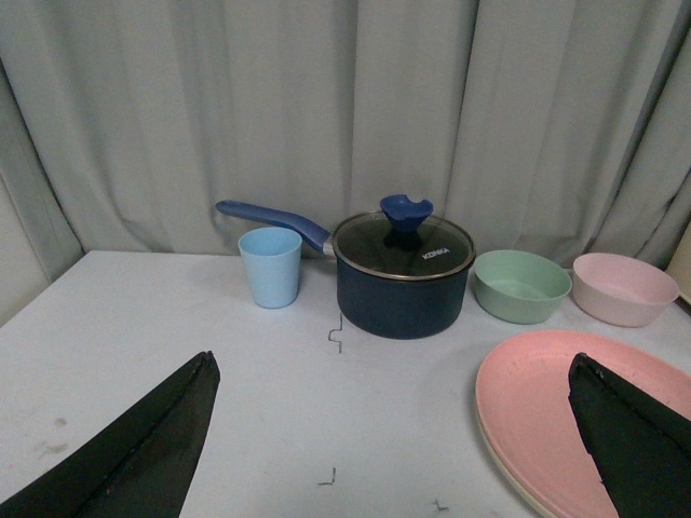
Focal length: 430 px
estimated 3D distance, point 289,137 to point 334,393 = 0.31 metres
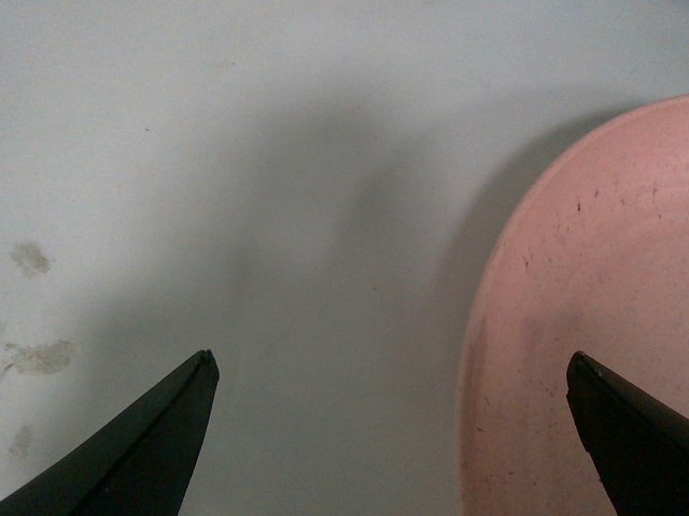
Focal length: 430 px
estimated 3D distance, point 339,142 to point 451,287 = 0.06 metres
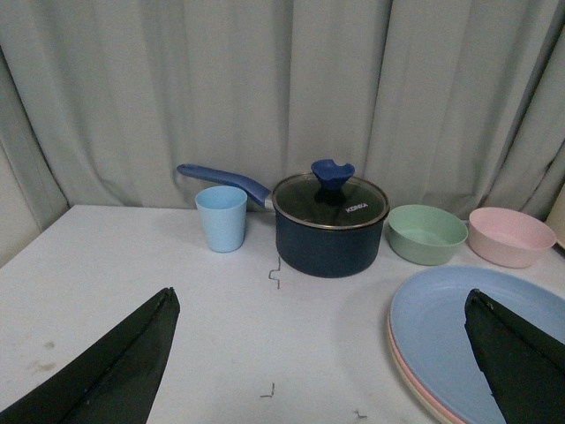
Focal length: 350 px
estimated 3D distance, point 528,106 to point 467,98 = 0.10 metres
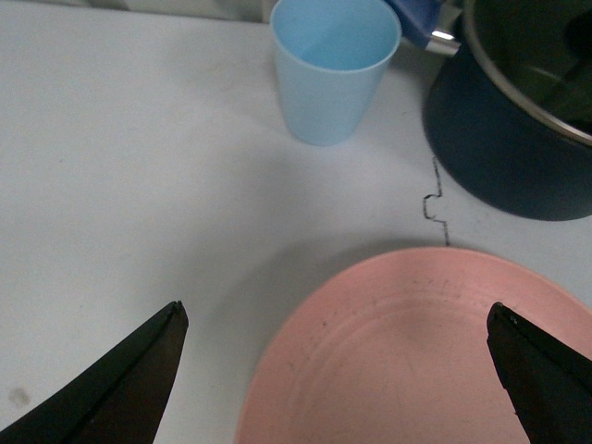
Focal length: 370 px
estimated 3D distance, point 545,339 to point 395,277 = 0.14 metres
